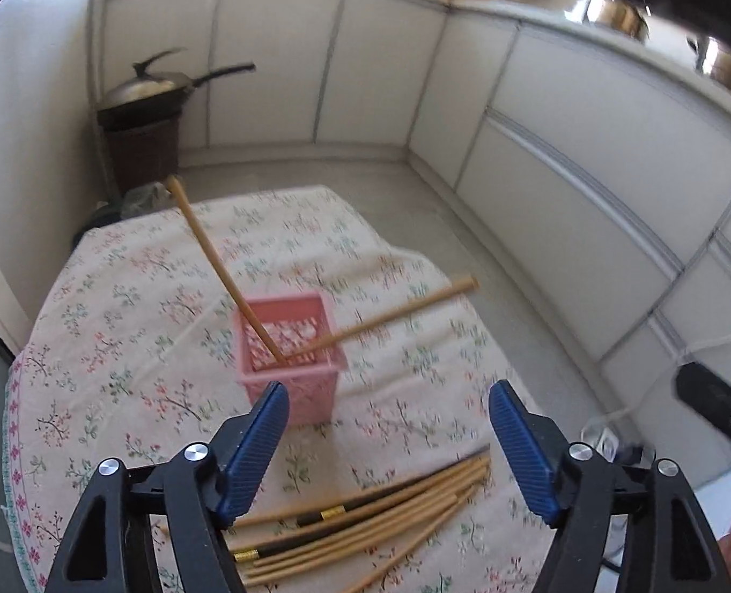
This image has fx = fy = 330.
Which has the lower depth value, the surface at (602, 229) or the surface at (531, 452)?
The surface at (531, 452) is nearer the lens.

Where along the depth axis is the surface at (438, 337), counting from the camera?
About 38 cm from the camera.

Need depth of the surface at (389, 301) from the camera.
Close to 41 cm.

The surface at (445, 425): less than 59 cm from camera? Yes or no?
yes

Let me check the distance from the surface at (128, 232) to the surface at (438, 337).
It's about 47 cm.

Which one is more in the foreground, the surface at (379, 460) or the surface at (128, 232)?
I'd say the surface at (379, 460).

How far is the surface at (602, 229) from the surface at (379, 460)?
68 cm

